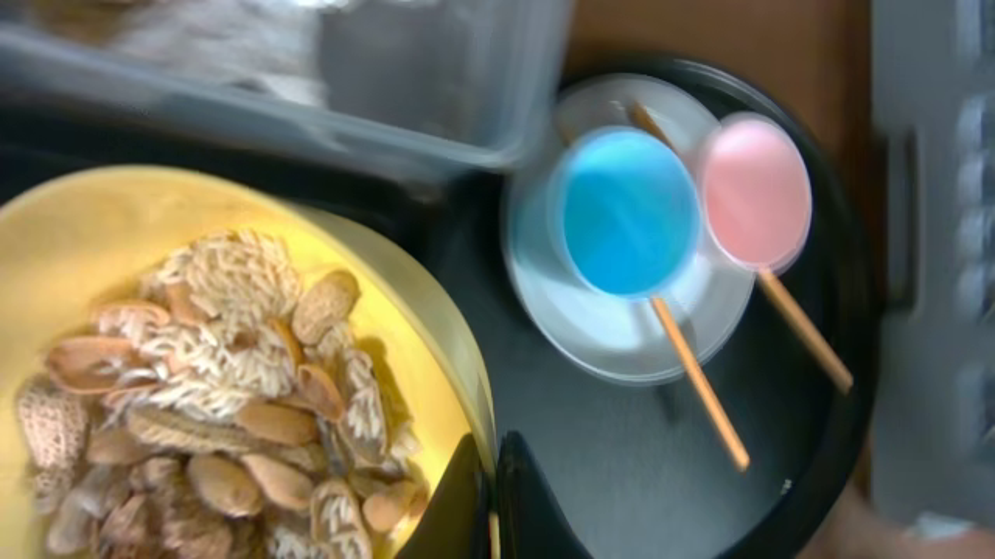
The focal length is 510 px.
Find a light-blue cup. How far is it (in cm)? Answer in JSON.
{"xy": [610, 235], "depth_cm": 25.8}
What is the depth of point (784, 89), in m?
0.39
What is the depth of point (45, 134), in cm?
22.3
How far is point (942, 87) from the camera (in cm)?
38.0
